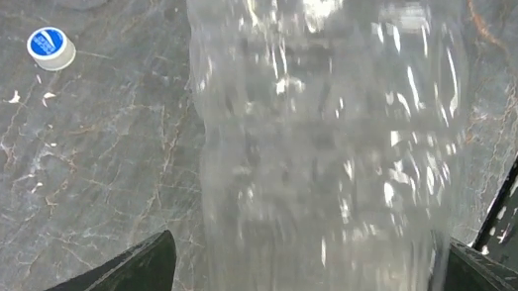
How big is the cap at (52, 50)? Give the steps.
Real span: about 3.4 cm
Edges: (35, 30), (66, 66)
Span in the image = sqrt((66 - 35)^2 + (66 - 30)^2) = 48 px
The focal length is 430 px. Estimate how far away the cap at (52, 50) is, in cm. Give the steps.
Depth = focal length * real span / span in the image = 430 * 3.4 / 48 = 30.5 cm
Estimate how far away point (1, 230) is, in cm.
29.4
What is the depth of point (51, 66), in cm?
32.9
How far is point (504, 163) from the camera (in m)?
0.329
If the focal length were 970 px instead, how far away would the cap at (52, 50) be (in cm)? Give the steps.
Depth = focal length * real span / span in the image = 970 * 3.4 / 48 = 68.7 cm
